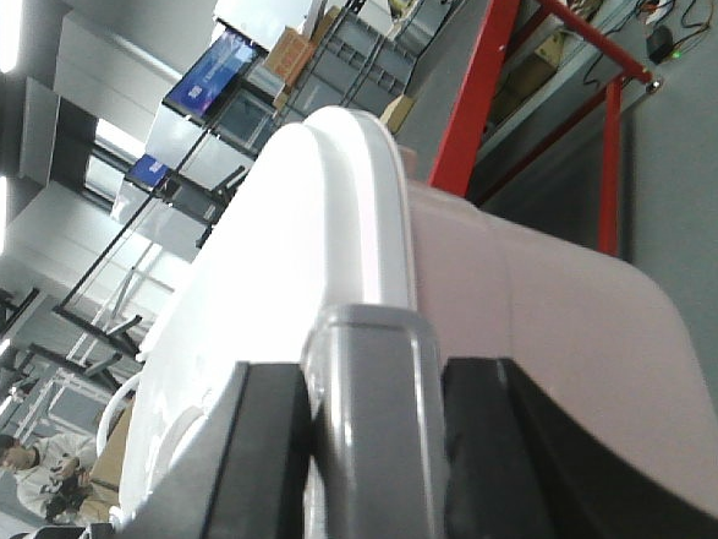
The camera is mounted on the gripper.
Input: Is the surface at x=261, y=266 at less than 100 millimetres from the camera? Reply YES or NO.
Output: NO.
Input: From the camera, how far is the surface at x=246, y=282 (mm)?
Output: About 230 millimetres.
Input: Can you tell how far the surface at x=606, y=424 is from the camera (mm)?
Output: About 169 millimetres.
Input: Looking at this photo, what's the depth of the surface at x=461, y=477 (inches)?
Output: About 3.2 inches.
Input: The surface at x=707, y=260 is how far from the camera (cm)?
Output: About 135.1 centimetres.
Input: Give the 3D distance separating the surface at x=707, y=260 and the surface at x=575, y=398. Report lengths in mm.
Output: About 1385 millimetres.
